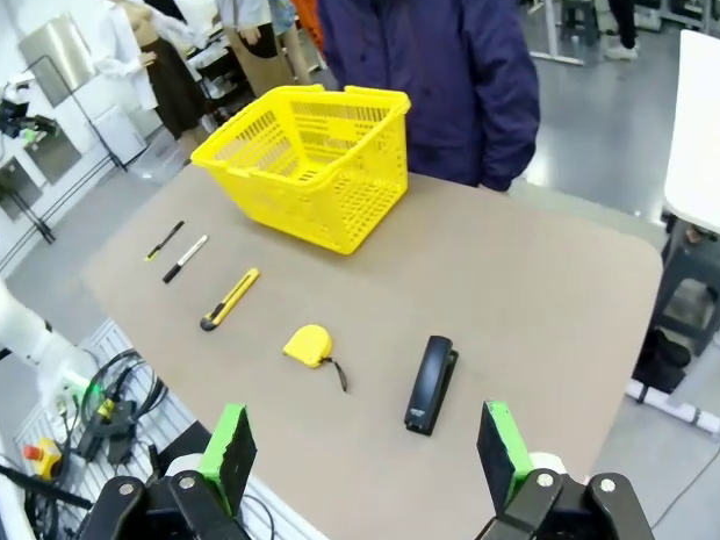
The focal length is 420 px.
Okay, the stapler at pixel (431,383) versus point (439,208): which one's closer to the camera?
stapler at pixel (431,383)
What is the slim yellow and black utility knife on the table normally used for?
It is used for cutting things such as paper, cardboard or tape.
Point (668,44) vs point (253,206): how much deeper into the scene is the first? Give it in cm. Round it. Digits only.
200
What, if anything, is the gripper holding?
The gripper is not holding anything; its jaws are open and empty.
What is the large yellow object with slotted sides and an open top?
A plastic basket
